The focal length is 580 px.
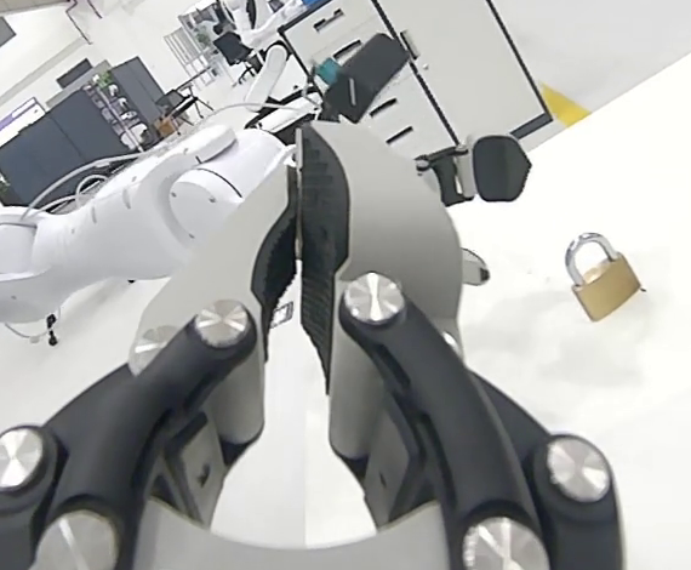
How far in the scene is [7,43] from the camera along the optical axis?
5.150 meters

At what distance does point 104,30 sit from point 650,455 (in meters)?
6.304

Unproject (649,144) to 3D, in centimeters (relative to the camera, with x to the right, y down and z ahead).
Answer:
(29.6, -13.6, 57.6)

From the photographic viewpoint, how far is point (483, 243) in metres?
0.622

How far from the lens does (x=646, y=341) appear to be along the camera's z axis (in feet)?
1.380

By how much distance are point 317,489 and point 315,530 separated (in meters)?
0.038

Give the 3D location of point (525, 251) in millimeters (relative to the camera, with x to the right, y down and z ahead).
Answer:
(170, -33, 570)

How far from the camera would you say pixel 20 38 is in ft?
16.848

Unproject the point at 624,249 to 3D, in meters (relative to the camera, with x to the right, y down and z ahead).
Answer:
(0.226, -0.031, 0.495)

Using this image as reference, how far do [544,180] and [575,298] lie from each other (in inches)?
7.88

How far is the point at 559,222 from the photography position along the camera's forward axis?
0.572 meters

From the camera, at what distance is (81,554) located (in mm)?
65

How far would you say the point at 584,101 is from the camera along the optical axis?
2.365m

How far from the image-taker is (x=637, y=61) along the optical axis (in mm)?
2350

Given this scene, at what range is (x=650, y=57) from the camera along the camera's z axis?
7.580ft

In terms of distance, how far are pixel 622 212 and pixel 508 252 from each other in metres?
0.105

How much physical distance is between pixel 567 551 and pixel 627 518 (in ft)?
1.033
